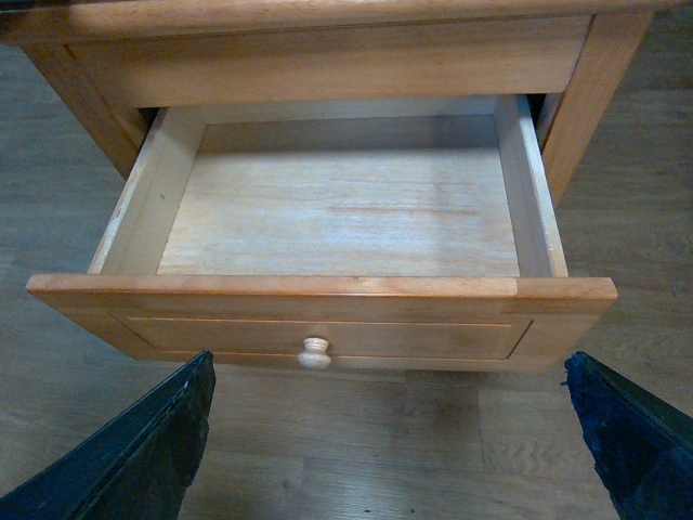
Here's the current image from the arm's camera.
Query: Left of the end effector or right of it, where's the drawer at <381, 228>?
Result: right
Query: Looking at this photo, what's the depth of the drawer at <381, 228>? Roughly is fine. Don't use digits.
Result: four hundred ten millimetres
